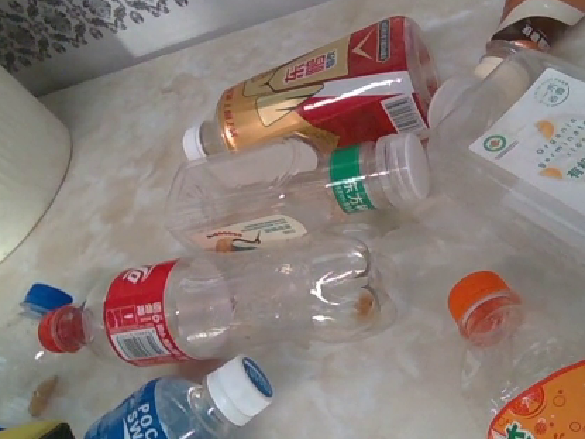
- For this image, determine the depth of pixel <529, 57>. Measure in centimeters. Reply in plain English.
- The range from the camera to pixel <529, 57> is 27.8 cm.
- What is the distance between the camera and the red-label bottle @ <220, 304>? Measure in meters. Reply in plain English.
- Measured from the camera, the red-label bottle @ <220, 304> is 0.298 m away.
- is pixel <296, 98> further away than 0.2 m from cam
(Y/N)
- Y
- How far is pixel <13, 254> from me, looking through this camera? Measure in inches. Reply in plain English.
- The camera is separated from pixel <13, 254> by 21.4 in.
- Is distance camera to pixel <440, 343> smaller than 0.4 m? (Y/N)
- Y
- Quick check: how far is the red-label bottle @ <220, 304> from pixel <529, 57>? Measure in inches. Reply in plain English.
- A straight line from the red-label bottle @ <220, 304> to pixel <529, 57> would be 8.1 in long.
